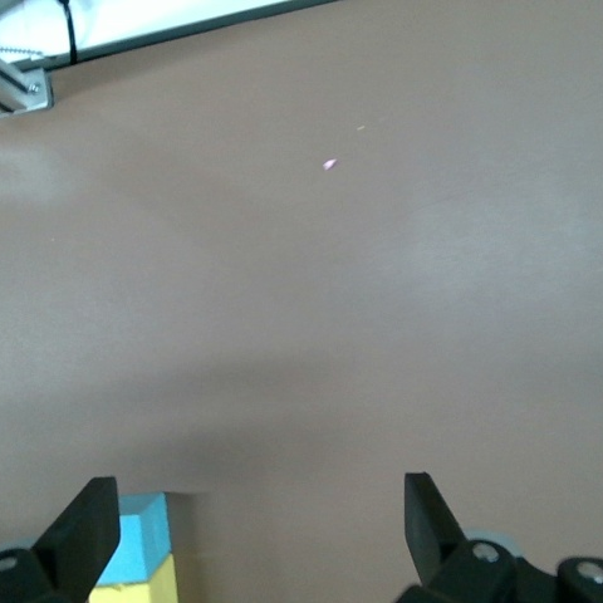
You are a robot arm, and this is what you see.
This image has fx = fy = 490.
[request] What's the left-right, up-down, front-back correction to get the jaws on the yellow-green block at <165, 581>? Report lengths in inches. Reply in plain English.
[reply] 4.4 inches to the left, 9.4 inches down and 10.8 inches forward in the gripper frame.
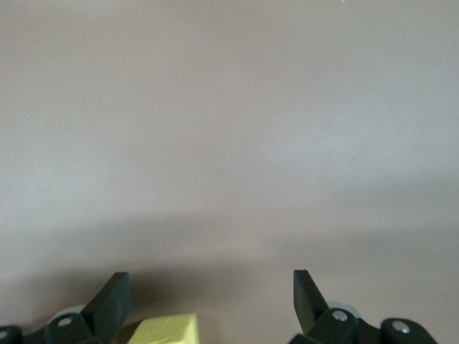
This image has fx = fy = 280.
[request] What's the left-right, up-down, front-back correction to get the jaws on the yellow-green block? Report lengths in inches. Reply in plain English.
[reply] 1.7 inches to the left, 4.5 inches down and 4.3 inches forward in the gripper frame.
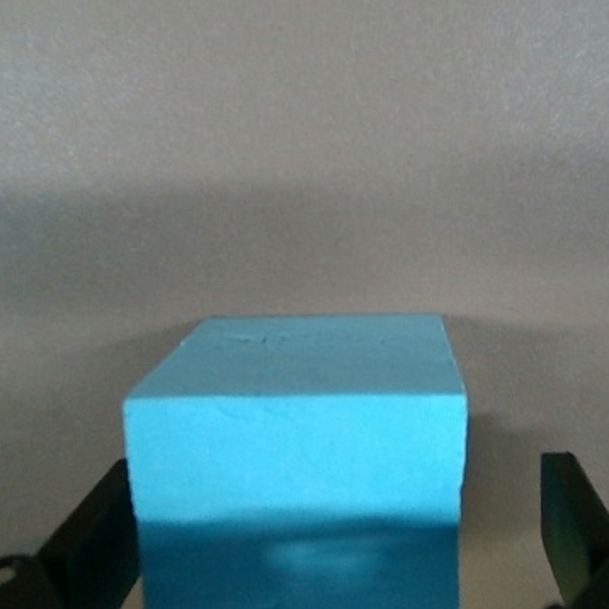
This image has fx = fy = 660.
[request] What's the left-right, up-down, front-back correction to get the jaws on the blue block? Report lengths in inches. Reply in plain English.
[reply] 0.2 inches to the left, 1.1 inches up and 1.9 inches back in the gripper frame.
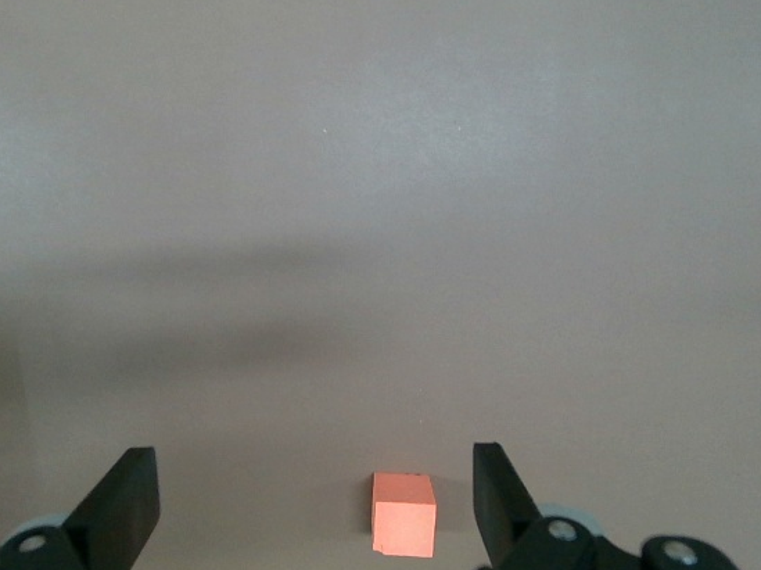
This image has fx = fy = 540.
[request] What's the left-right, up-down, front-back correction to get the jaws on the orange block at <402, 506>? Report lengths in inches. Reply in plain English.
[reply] 2.6 inches to the right, 9.3 inches down and 13.9 inches forward in the gripper frame.
